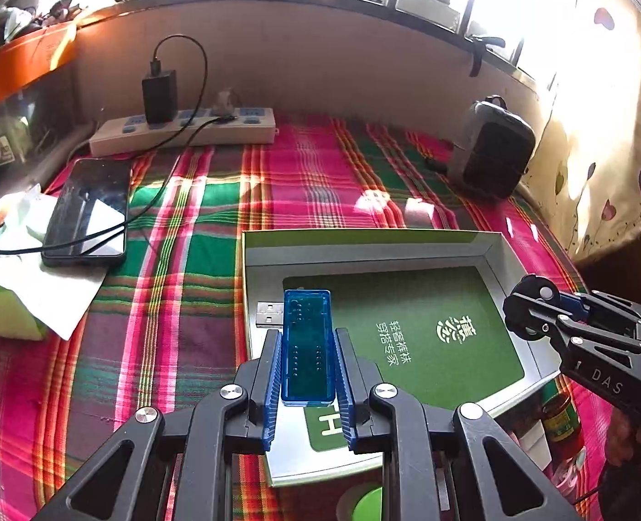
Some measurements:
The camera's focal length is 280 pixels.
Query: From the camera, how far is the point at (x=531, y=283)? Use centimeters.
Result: 16.2 cm
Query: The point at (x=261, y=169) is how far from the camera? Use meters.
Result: 0.289 m
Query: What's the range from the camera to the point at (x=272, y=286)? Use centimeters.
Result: 19.1 cm
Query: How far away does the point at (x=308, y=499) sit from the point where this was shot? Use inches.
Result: 4.3 in
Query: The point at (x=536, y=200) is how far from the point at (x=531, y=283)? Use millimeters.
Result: 392 mm
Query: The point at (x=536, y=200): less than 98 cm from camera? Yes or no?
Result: Yes
